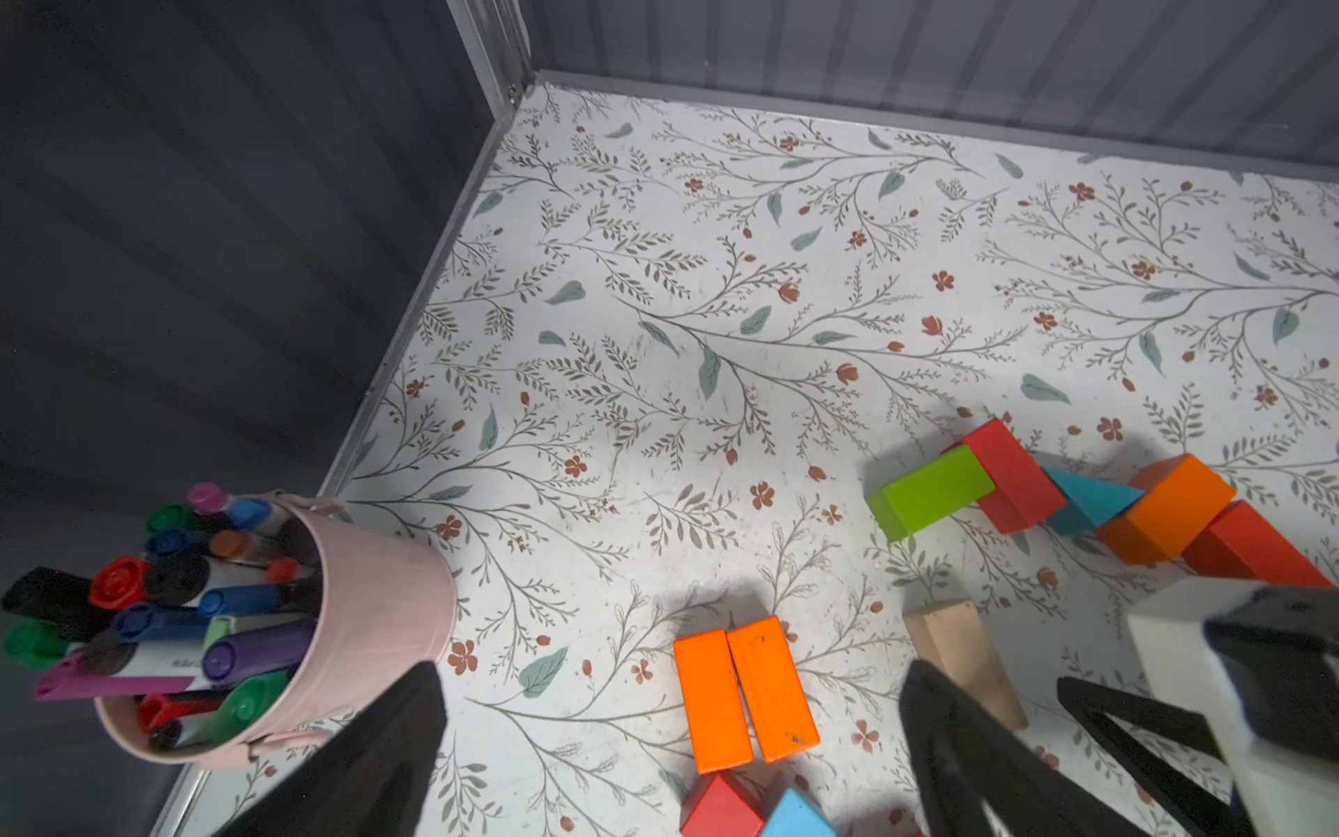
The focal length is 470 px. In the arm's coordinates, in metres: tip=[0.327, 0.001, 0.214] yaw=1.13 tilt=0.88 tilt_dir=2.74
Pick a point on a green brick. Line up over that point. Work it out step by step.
Green brick: at (950, 483)
Spot straight below the gripper: (682, 654)
Gap right in the image ≈ 0.158 m
Gap up in the image ≈ 0.085 m
Image right, in the arm's axes = (cos(yaw), sin(yaw)) = (cos(1.13), sin(1.13)) = (0.427, 0.904)
Image up, in the arm's axes = (-sin(yaw), cos(yaw)) = (-0.904, 0.427)
Move = gap right * image right + gap up * image up = 0.158 * (0.427, 0.904) + 0.085 * (-0.904, 0.427) = (-0.009, 0.179) m
Target = tip + move = (0.327, 0.001) + (-0.009, 0.179) = (0.318, 0.180) m
Length of the move = sqrt((-0.009)^2 + 0.179^2) = 0.179 m
Lined up before the move (within 0.02 m)? 0.179 >= 0.02, so no
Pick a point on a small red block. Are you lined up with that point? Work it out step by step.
Small red block: at (722, 806)
Spot straight below the gripper: (682, 654)
Gap right in the image ≈ 0.019 m
Gap up in the image ≈ -0.063 m
Image right, in the arm's axes = (cos(yaw), sin(yaw)) = (cos(1.13), sin(1.13)) = (0.427, 0.904)
Image up, in the arm's axes = (-sin(yaw), cos(yaw)) = (-0.904, 0.427)
Move = gap right * image right + gap up * image up = 0.019 * (0.427, 0.904) + (-0.063) * (-0.904, 0.427) = (0.065, -0.010) m
Target = tip + move = (0.327, 0.001) + (0.065, -0.010) = (0.392, -0.009) m
Length of the move = sqrt(0.065^2 + (-0.010)^2) = 0.066 m
Lined up (within 0.02 m)? 0.066 >= 0.02, so no
